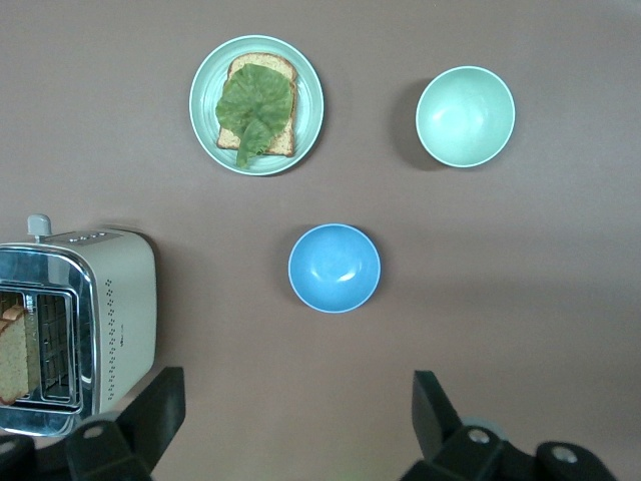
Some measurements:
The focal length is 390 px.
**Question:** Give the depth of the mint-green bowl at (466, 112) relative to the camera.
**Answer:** About 57.1 centimetres

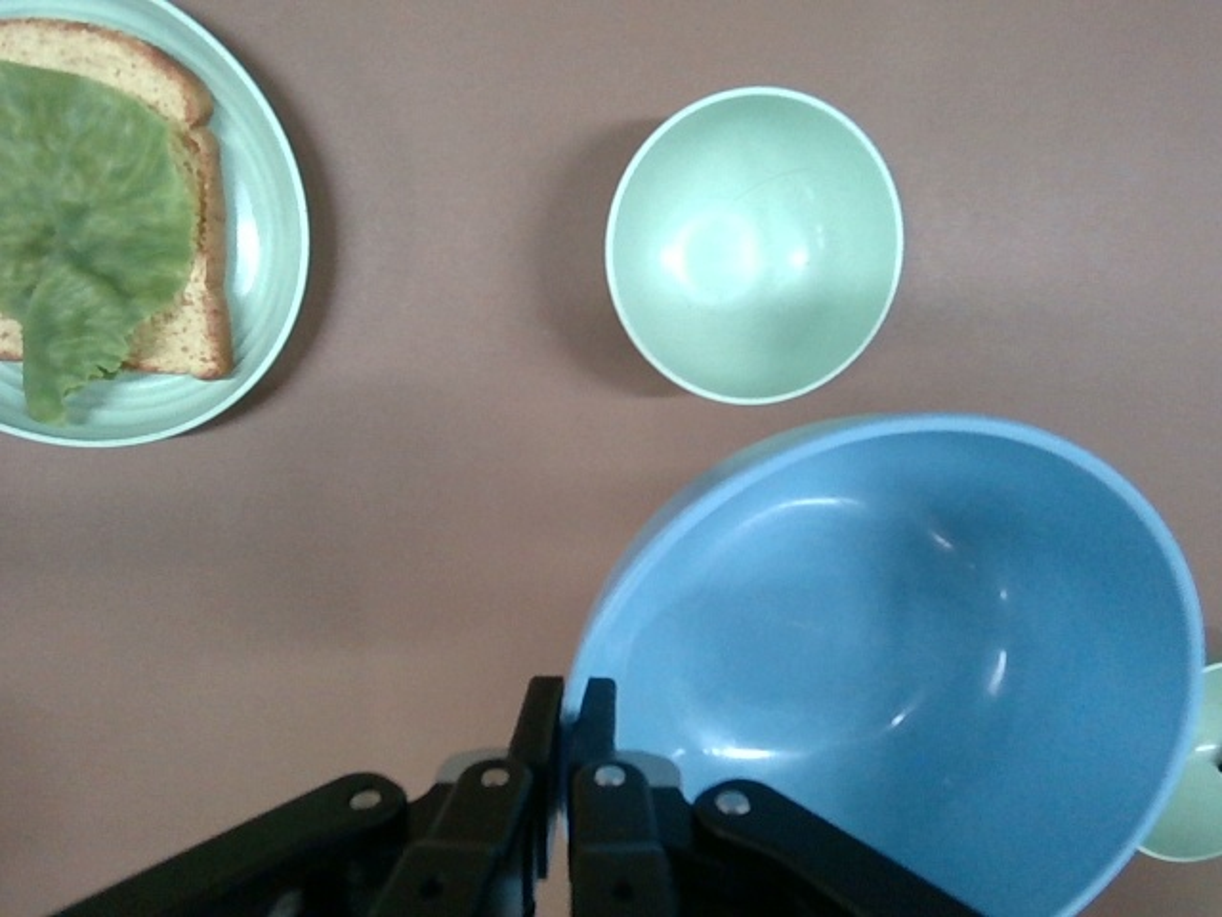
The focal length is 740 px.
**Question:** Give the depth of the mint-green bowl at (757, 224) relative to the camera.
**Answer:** About 36.5 centimetres

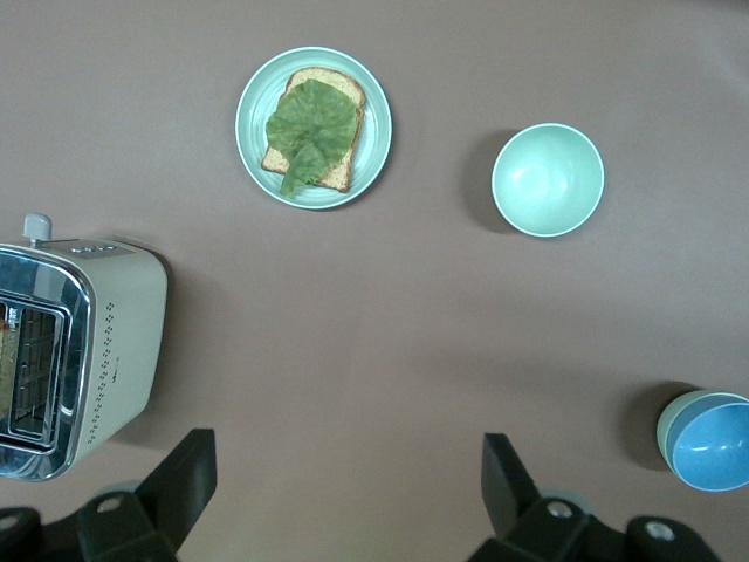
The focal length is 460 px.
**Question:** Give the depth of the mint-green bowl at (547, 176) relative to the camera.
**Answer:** About 58.8 centimetres

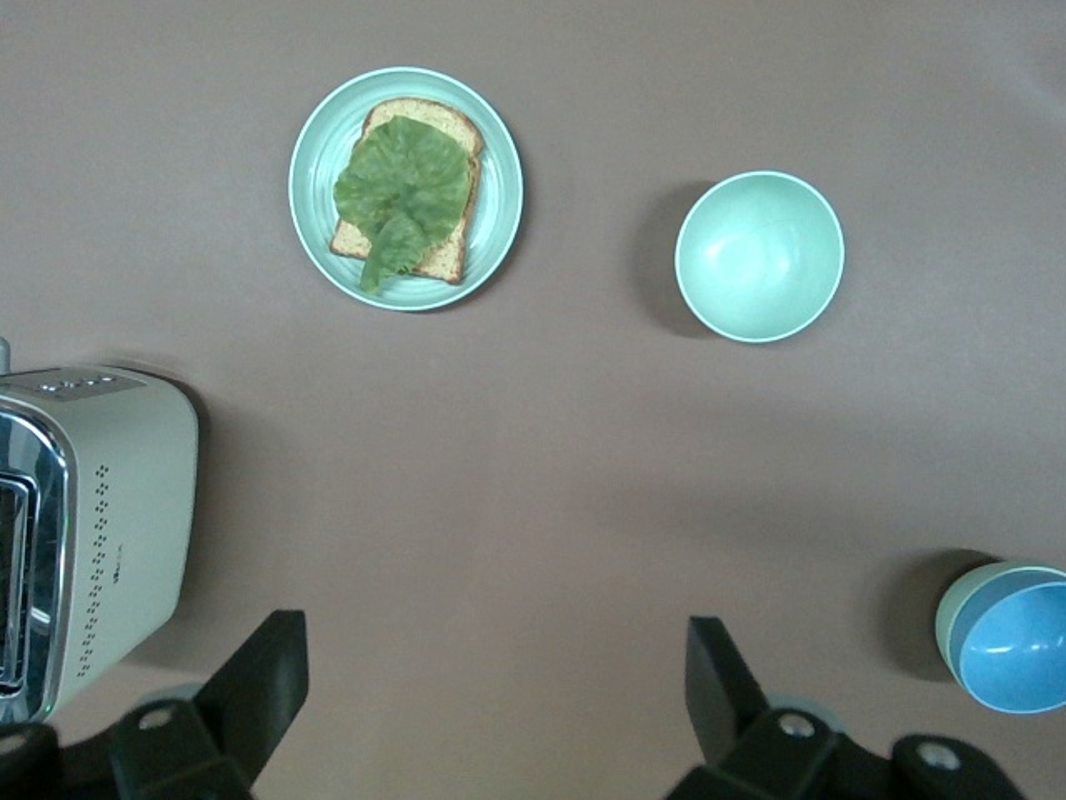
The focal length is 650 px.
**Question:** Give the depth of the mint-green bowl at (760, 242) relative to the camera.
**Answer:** About 55.6 centimetres

